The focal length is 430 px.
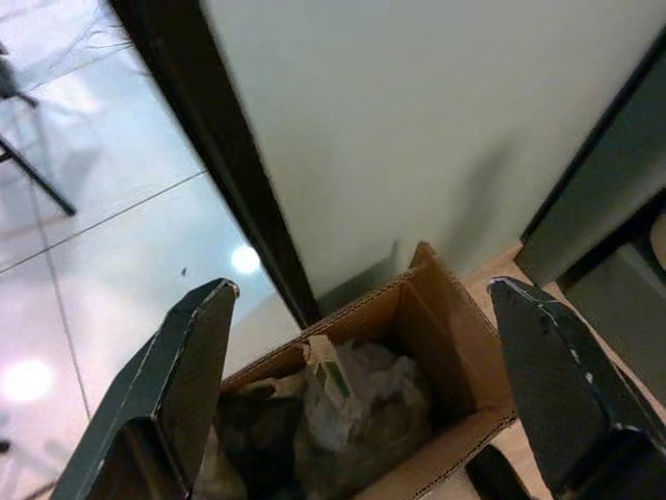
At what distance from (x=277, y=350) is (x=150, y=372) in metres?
0.445

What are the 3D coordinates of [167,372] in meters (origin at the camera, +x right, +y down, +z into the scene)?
(-0.029, 0.021, 0.073)

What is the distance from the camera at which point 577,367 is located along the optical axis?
74mm

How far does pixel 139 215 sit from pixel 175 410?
114.3 centimetres

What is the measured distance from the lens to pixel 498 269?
2.901 feet

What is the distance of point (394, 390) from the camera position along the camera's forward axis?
2.078 feet

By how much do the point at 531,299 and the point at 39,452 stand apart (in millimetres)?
1037

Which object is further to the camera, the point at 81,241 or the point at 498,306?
the point at 81,241

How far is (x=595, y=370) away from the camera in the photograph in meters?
0.072

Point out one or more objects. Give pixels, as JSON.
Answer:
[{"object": "box", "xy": [447, 345]}]

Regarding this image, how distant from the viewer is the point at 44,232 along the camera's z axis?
1.091 metres

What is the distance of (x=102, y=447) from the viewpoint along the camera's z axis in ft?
0.203

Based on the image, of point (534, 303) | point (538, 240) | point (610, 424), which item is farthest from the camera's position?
point (538, 240)

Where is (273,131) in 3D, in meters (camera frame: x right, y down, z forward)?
(-0.038, -0.070, 0.255)

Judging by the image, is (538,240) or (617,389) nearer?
(617,389)

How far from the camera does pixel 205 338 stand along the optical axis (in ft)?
0.285

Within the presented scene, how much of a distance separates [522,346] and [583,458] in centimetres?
2.6

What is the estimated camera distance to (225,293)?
101mm
